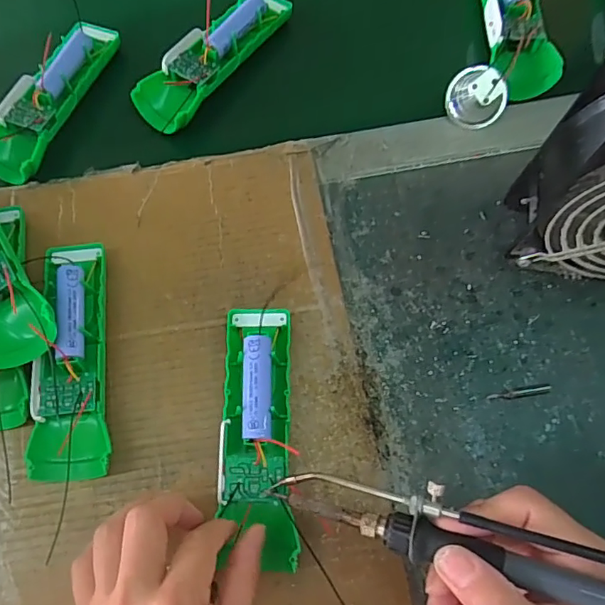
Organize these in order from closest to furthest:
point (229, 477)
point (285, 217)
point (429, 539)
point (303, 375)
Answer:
point (429, 539), point (229, 477), point (303, 375), point (285, 217)

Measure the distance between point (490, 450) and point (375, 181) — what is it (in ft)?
0.675

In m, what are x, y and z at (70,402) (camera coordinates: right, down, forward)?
(-0.145, 0.063, 0.298)

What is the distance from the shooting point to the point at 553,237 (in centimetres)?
33.0

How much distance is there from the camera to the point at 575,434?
0.336 meters

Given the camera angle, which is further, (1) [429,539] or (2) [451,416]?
(2) [451,416]

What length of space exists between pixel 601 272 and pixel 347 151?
7.54 inches

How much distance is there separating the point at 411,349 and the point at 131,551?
0.220m

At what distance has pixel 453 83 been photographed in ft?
1.304

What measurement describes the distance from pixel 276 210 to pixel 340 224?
0.156 feet

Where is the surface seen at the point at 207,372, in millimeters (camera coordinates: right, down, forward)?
(-66, 48, 341)

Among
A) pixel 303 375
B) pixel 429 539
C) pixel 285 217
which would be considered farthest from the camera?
pixel 285 217

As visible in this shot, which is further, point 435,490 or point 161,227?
point 161,227

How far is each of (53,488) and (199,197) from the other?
0.741ft

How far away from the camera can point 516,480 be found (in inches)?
12.83

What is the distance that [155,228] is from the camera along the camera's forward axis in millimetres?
367

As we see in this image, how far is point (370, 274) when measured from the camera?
0.371 meters

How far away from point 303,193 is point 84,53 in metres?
0.210

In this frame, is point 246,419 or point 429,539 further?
point 246,419

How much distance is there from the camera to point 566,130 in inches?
12.05

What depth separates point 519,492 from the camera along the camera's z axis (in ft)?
0.787

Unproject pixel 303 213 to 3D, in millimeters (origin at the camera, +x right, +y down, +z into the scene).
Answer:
(0, -63, 375)

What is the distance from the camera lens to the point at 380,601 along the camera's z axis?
290 millimetres
